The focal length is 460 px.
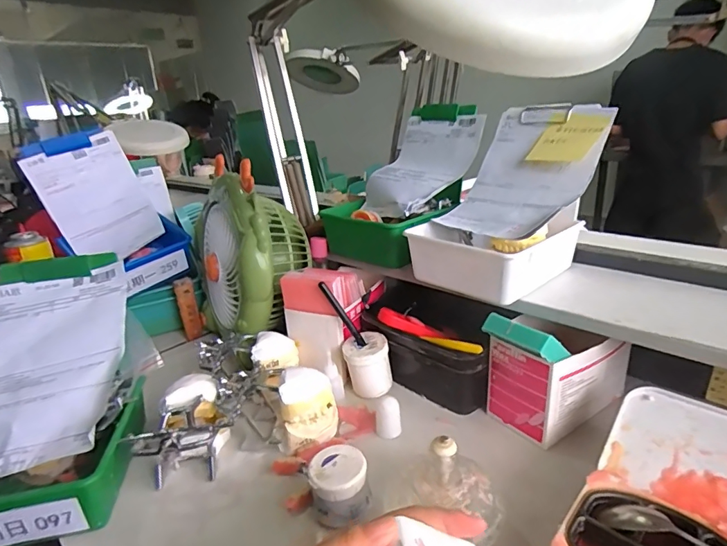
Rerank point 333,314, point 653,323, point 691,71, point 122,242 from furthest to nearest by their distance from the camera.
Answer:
1. point 691,71
2. point 122,242
3. point 333,314
4. point 653,323

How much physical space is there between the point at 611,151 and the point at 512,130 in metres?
1.635

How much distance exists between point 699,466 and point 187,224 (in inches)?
31.16

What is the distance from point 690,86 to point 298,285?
1.815 m

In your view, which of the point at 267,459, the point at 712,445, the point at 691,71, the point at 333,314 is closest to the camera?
the point at 712,445

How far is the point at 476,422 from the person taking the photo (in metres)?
0.530

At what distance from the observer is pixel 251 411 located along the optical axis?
0.569 metres

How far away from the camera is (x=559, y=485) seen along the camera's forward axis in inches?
17.14

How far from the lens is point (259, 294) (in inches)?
23.46

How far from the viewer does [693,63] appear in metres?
1.621

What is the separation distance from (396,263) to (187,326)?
36.6 centimetres

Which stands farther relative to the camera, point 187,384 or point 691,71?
point 691,71

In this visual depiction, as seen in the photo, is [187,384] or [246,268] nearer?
[187,384]

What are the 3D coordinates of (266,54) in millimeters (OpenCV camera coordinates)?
(-153, -344, 719)

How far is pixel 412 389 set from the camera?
0.594 metres

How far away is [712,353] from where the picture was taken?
38.8 centimetres

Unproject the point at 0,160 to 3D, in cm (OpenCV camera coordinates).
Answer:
(-142.0, -44.0, 178.6)

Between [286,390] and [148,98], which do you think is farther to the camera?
[148,98]

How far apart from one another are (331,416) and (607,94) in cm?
184.1

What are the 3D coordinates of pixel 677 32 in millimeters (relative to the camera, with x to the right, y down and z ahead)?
(1078, -824, 1569)

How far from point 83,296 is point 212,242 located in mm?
226

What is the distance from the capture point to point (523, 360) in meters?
0.473

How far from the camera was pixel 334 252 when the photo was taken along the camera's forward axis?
70.0 cm
